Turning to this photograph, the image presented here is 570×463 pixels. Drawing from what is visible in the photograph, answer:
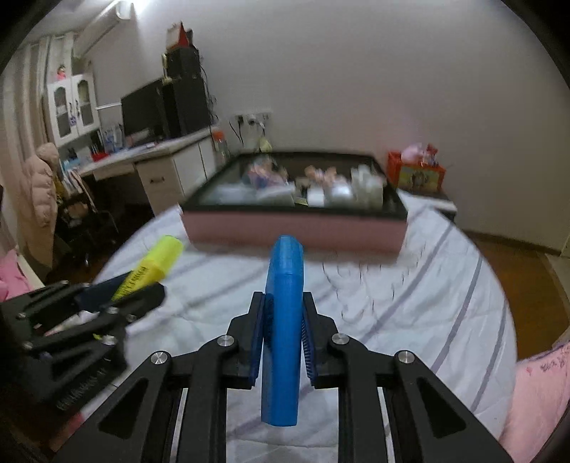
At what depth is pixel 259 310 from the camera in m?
0.101

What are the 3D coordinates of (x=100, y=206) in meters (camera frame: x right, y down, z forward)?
(-1.481, -0.314, 1.346)

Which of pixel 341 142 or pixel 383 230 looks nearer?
pixel 383 230

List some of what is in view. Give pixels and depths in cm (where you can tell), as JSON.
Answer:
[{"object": "red tin", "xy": [415, 173], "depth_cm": 99.6}, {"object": "pink black-rimmed box", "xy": [291, 230]}, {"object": "flat blue plastic block", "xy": [280, 338], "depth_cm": 9.2}]

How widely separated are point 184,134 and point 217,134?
23.4 cm

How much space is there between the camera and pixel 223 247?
0.274 m

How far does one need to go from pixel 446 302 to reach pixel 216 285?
0.801 feet

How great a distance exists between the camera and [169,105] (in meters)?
0.940

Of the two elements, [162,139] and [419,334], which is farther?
[162,139]

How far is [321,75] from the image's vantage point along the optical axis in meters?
0.973

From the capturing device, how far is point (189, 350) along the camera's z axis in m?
0.163

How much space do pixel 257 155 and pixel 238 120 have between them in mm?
1056

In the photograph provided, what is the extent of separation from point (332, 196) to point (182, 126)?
3.824 feet

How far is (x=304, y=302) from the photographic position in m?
0.108

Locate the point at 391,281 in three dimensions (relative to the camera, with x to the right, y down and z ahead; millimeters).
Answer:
(117, 39, 208)

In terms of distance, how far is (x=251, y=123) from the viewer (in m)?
1.245

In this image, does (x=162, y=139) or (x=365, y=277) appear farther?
(x=162, y=139)

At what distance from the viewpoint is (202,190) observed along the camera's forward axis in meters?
0.310
